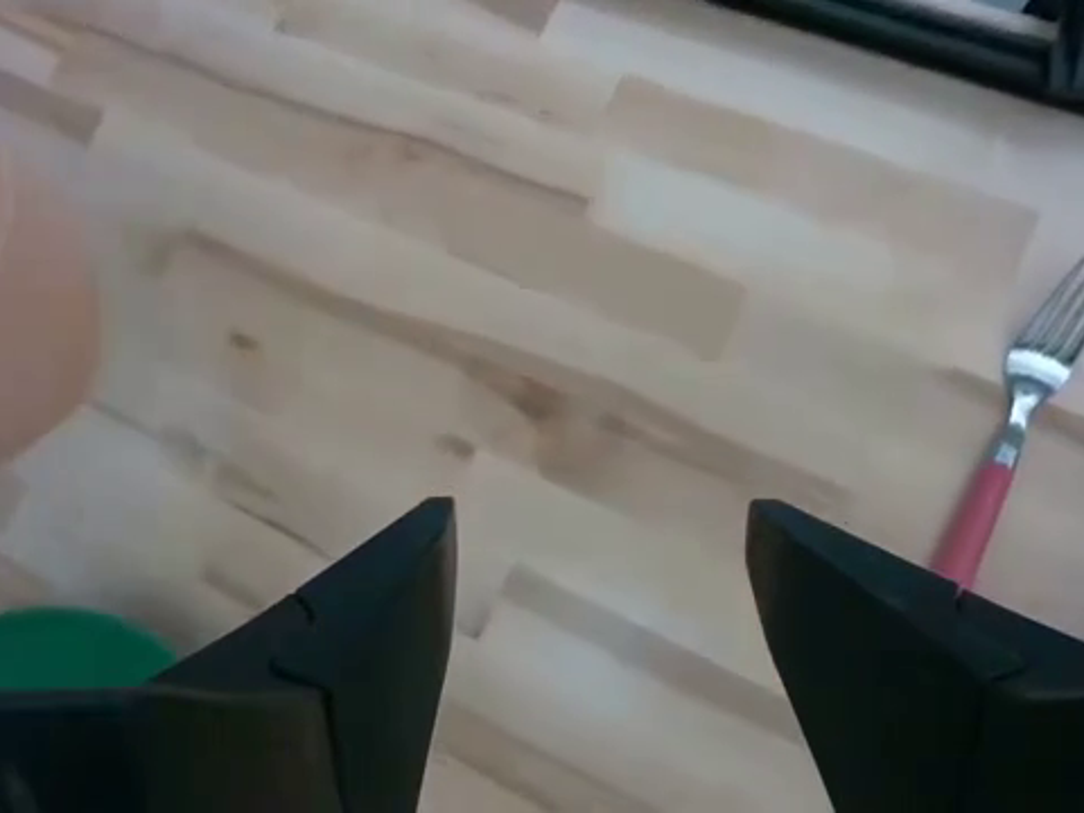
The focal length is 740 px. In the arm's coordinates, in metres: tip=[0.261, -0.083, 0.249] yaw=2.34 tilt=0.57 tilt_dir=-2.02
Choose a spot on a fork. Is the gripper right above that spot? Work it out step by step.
Fork: pixel (1008, 430)
Where the gripper would land: (690, 534)
Error right in the picture ≈ 0.149 m
Error up in the picture ≈ 0.048 m
Picture right, in the arm's axes = (cos(yaw), sin(yaw)) = (cos(2.34), sin(2.34)) = (-0.696, 0.718)
Picture up, in the arm's axes = (-sin(yaw), cos(yaw)) = (-0.718, -0.696)
Move = error right × picture right + error up × picture up = 0.149 × (-0.696, 0.718) + 0.048 × (-0.718, -0.696) = (-0.138, 0.074) m
Goal = tip + move = (0.261, -0.083) + (-0.138, 0.074) = (0.123, -0.009) m
Distance to move = √((-0.138)² + 0.074²) = 0.157 m
Lined up (within 0.02 m)? 0.157 ≥ 0.02, so no
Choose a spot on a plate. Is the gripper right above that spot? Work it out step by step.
Plate: pixel (16, 644)
Where the gripper would land: (690, 534)
Error right in the picture ≈ -0.352 m
Error up in the picture ≈ -0.059 m
Picture right, in the arm's axes = (cos(yaw), sin(yaw)) = (cos(2.34), sin(2.34)) = (-0.696, 0.718)
Picture up, in the arm's axes = (-sin(yaw), cos(yaw)) = (-0.718, -0.696)
Move = error right × picture right + error up × picture up = -0.352 × (-0.696, 0.718) + (-0.059) × (-0.718, -0.696) = (0.287, -0.212) m
Goal = tip + move = (0.261, -0.083) + (0.287, -0.212) = (0.548, -0.295) m
Distance to move = √(0.287² + (-0.212)²) = 0.357 m
Lined up (within 0.02 m)? 0.357 ≥ 0.02, so no
